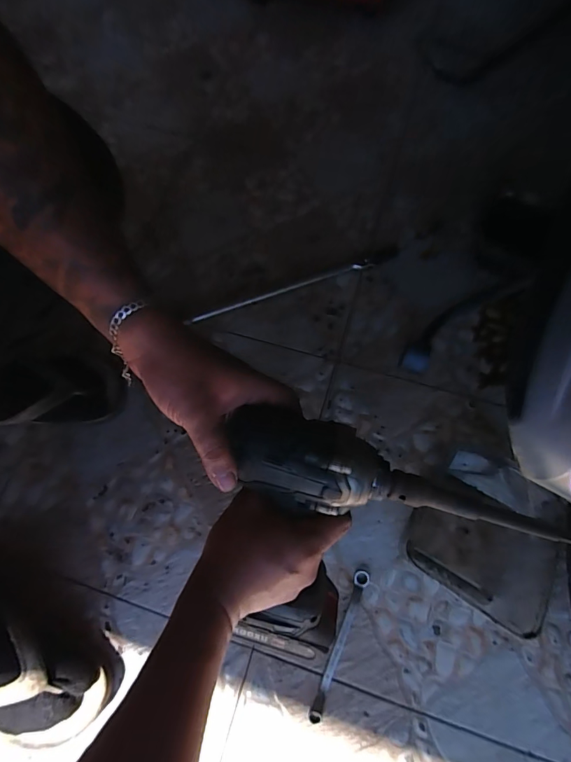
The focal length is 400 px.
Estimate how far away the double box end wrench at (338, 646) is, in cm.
49.0
